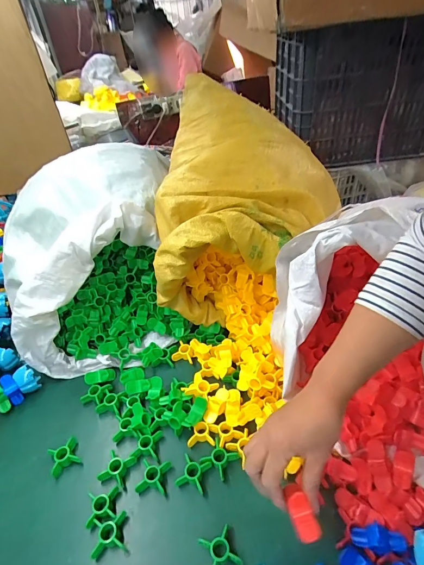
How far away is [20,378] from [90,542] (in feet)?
0.923

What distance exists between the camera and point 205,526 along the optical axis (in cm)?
41.5

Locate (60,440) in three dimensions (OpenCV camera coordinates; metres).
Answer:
(-0.240, 0.250, 0.506)

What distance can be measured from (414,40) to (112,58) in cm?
102.6

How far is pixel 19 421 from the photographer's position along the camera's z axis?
532 millimetres

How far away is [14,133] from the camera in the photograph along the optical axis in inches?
43.38

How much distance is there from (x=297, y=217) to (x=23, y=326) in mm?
495

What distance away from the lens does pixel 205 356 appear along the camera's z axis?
0.589 metres

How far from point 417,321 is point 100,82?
159.4 centimetres

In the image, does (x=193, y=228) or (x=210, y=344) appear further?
(x=210, y=344)

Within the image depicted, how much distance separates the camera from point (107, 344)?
1.978 ft

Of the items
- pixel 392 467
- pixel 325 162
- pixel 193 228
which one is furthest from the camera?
pixel 325 162

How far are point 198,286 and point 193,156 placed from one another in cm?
25.0

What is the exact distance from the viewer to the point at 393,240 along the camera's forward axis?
17.46 inches

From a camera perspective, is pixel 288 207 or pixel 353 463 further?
pixel 288 207

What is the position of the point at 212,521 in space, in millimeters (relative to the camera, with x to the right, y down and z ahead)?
(0, 312, 417)

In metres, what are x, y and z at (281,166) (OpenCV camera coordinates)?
(0.129, -0.216, 0.596)

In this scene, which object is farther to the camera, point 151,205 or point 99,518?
point 151,205

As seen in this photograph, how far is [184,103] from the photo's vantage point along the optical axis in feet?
2.086

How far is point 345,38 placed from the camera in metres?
0.818

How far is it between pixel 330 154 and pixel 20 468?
107.3 cm

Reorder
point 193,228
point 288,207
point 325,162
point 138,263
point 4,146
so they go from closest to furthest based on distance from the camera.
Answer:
point 193,228 → point 288,207 → point 138,263 → point 325,162 → point 4,146

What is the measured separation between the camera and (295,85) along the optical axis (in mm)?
904
